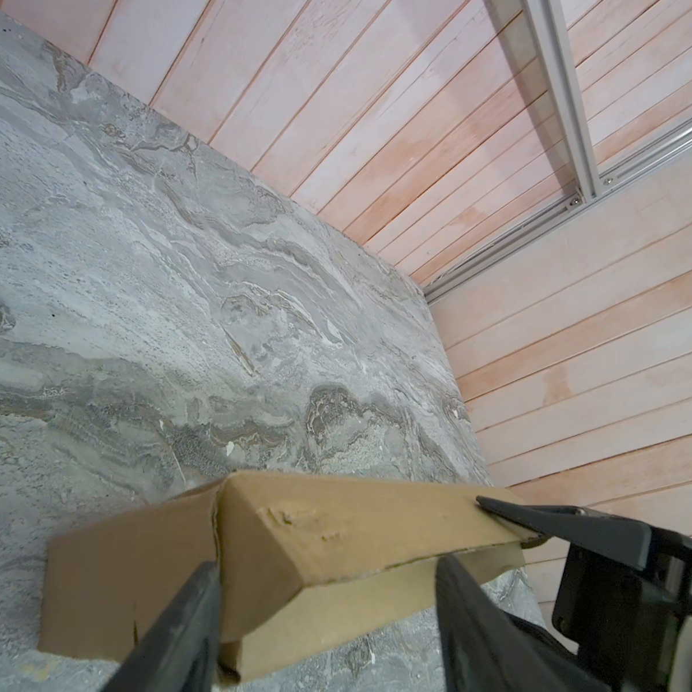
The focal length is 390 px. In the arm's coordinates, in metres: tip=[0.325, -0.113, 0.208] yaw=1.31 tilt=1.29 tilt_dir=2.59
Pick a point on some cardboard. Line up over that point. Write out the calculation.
Cardboard: at (324, 549)
Going straight down, the gripper lands at: (273, 595)
Gap right in the picture ≈ 0.014 m
Gap up in the picture ≈ 0.013 m
Picture right, in the arm's axes = (cos(yaw), sin(yaw)) = (cos(1.31), sin(1.31)) = (0.258, 0.966)
Picture up, in the arm's axes = (-sin(yaw), cos(yaw)) = (-0.966, 0.258)
Move = gap right * picture right + gap up * picture up = 0.014 * (0.258, 0.966) + 0.013 * (-0.966, 0.258) = (-0.009, 0.017) m
Target = tip + move = (0.325, -0.113) + (-0.009, 0.017) = (0.316, -0.096) m
Distance to move = sqrt((-0.009)^2 + 0.017^2) = 0.019 m
Lined up to begin with (within 0.02 m)? 0.019 < 0.02, so yes
